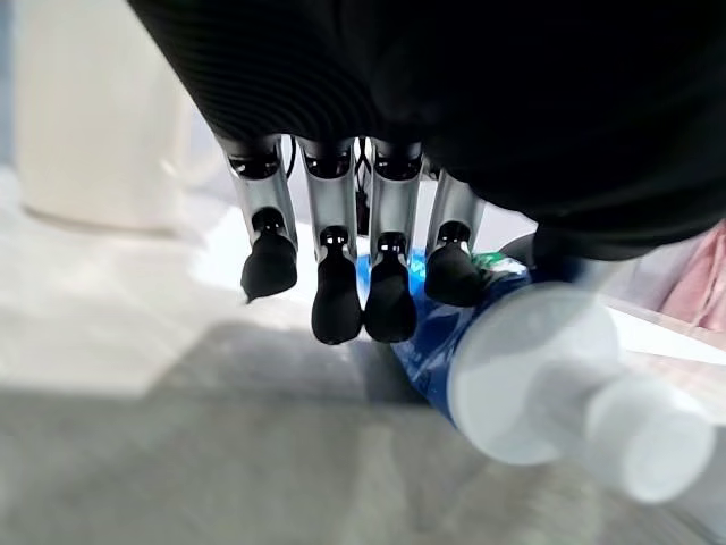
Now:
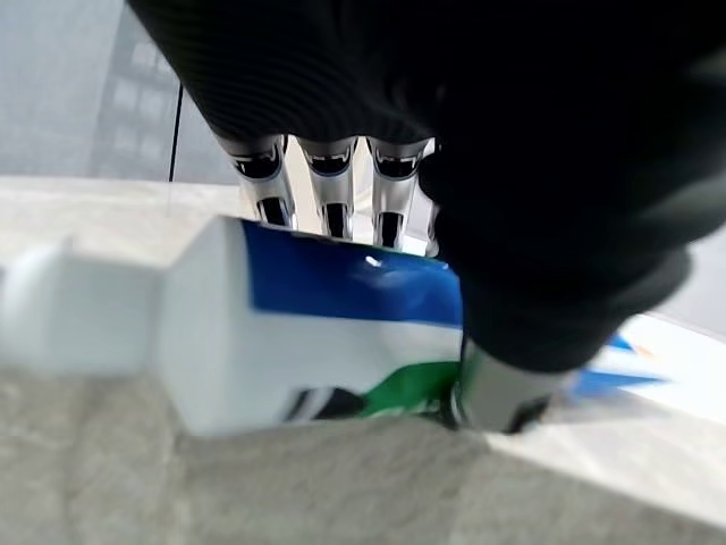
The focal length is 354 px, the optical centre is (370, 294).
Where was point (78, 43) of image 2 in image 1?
out of view
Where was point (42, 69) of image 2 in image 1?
out of view
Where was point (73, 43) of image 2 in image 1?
out of view
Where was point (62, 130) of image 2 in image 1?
out of view
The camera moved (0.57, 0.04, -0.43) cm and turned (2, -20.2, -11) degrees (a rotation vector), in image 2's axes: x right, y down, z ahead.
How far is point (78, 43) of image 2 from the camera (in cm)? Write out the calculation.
In image 1: out of view, so can't triangulate
Depth by eye ~ 56.9 cm
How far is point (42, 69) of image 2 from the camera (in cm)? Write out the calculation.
In image 1: out of view, so can't triangulate
Depth by eye ~ 58.6 cm
